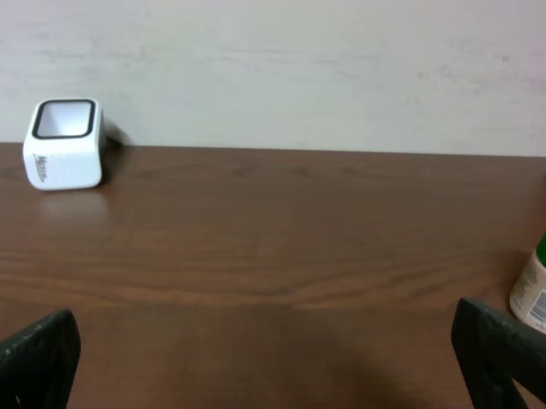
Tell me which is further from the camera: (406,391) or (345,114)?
(345,114)

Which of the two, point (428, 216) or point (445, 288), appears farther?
point (428, 216)

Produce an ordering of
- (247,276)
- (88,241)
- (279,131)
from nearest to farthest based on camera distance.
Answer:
(247,276)
(88,241)
(279,131)

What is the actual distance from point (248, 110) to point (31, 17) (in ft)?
1.084

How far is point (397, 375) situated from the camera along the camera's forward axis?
272mm

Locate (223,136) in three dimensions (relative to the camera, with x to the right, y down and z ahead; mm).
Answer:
(-82, -111, 604)

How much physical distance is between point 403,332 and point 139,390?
20.8 centimetres

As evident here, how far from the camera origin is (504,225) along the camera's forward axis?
1.487ft

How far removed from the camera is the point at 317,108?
0.588 metres

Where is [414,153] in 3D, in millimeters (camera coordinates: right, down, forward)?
(237, -85, 627)

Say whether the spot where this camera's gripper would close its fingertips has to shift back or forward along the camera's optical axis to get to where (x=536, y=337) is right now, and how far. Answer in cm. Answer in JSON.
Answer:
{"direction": "back", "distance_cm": 2.3}

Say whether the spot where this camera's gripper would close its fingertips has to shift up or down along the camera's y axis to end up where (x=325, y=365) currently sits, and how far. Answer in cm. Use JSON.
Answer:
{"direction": "down", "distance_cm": 8.5}

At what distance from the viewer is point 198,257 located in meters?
0.367

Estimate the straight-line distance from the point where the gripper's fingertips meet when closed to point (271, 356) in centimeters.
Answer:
20.0

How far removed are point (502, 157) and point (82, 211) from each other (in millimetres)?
653

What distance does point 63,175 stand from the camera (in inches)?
17.74

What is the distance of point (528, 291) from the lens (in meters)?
0.308

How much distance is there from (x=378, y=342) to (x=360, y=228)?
0.516ft

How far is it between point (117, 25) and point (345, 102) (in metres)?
0.354

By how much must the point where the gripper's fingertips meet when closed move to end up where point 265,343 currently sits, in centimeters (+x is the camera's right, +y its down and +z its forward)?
(-0.2, 7.4, 19.3)

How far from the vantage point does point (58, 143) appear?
1.430 feet

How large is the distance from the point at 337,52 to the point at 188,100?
0.236 metres

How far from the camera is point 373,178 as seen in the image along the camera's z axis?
1.769 feet

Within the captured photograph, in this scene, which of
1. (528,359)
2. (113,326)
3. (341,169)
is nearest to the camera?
(528,359)

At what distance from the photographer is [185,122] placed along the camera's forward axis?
1.929ft

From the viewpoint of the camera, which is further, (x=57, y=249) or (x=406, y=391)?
(x=57, y=249)

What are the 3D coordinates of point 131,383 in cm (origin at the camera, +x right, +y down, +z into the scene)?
(-9.8, 12.5, 25.2)
